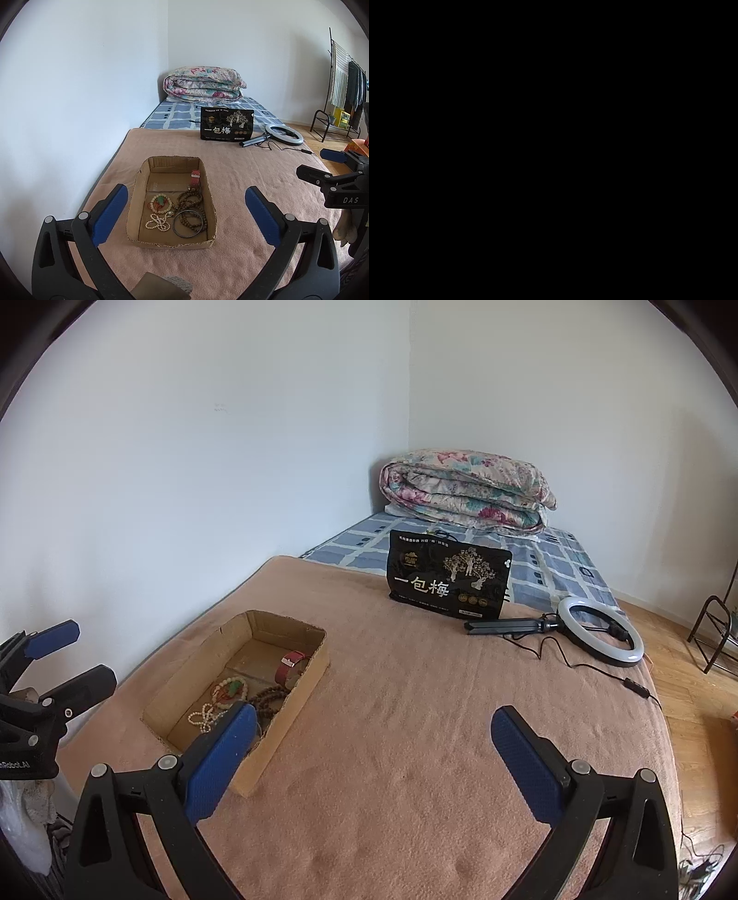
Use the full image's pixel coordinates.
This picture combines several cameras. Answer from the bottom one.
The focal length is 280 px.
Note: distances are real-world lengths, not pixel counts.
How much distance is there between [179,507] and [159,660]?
29.6cm

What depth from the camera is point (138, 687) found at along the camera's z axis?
0.365 meters

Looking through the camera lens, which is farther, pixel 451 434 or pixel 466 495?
pixel 451 434

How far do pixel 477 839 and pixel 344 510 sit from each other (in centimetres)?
104.3

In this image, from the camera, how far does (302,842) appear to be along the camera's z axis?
0.221 metres

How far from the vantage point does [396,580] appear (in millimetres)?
561

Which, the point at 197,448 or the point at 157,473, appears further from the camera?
the point at 197,448

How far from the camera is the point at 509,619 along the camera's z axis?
19.61 inches

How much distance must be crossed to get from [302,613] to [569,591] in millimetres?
728

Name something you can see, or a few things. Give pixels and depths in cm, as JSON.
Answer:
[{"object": "bed", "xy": [415, 692], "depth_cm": 39.4}]

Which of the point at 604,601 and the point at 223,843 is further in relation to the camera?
the point at 604,601

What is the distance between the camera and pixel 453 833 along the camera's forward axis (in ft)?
0.743

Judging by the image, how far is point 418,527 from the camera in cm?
106.6

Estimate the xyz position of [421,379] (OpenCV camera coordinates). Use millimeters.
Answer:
(275, -1334, 1132)

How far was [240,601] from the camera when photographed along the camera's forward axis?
22.88 inches

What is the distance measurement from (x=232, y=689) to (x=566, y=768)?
1.366 ft

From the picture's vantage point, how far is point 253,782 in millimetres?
266

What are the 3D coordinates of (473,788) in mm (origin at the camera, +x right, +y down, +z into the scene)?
(116, 192, 269)
